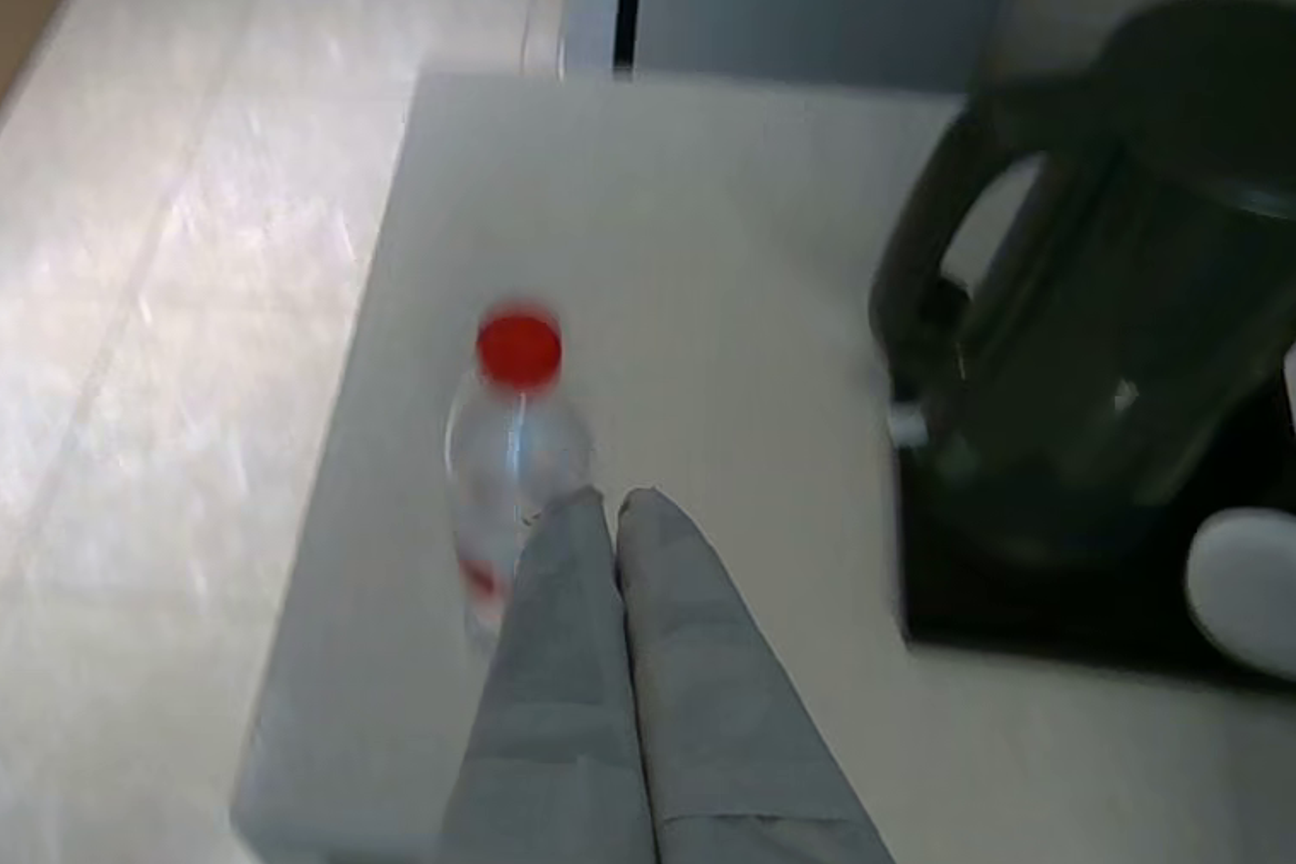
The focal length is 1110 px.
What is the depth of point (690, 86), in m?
0.825
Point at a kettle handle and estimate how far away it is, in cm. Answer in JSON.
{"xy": [1018, 118], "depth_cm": 44.8}
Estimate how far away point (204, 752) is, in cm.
143.7
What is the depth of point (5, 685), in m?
1.492
